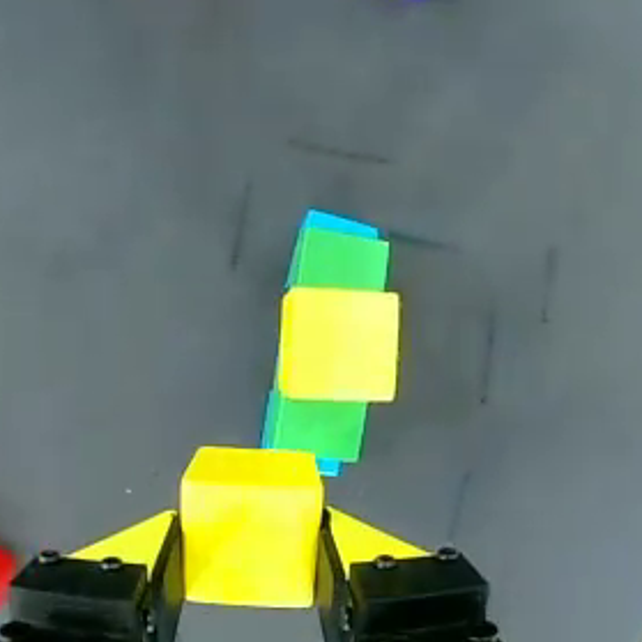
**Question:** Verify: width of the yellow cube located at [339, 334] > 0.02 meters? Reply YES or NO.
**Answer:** YES

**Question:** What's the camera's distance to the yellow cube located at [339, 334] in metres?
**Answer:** 0.131 meters

